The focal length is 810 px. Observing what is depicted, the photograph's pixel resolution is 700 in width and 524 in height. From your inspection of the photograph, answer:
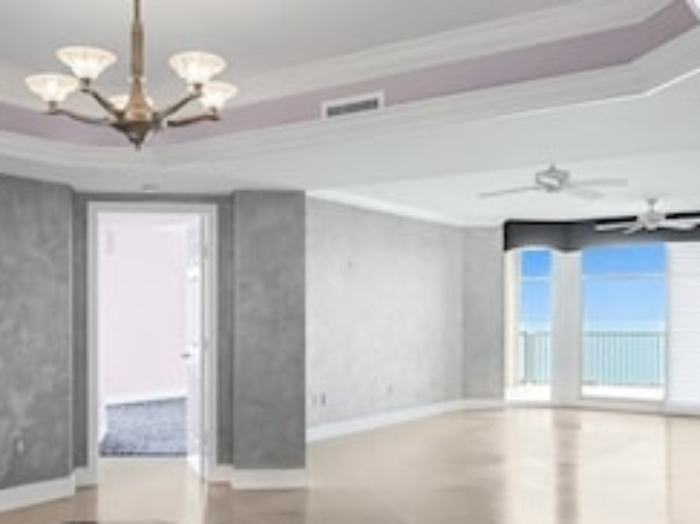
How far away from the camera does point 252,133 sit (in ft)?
17.1

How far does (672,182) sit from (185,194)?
5.23 metres

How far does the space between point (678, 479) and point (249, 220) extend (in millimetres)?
4301

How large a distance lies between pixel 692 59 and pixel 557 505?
3.65m

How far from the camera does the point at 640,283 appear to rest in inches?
478

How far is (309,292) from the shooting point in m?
8.93

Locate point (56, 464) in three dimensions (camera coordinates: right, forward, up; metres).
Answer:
(-2.33, 6.08, -1.61)

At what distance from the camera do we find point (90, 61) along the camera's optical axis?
10.1 ft

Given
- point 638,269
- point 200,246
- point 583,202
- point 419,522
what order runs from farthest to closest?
point 638,269 > point 583,202 > point 200,246 > point 419,522

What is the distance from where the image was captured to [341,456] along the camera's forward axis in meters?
8.03

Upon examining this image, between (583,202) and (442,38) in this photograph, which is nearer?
(442,38)

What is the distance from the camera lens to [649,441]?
9111mm

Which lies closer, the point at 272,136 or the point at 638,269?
the point at 272,136

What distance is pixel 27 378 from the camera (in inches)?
233

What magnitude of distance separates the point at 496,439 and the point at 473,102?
5600 mm

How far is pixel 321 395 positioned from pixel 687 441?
159 inches

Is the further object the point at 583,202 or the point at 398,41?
the point at 583,202

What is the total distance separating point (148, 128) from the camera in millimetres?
3381

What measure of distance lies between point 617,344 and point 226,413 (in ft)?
26.5

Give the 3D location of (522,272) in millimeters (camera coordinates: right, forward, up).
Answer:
(2591, 12722, -205)

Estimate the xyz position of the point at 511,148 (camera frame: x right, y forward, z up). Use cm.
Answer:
(98, 524, 69)

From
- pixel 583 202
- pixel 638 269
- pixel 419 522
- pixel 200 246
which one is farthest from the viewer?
pixel 638 269

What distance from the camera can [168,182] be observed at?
246 inches
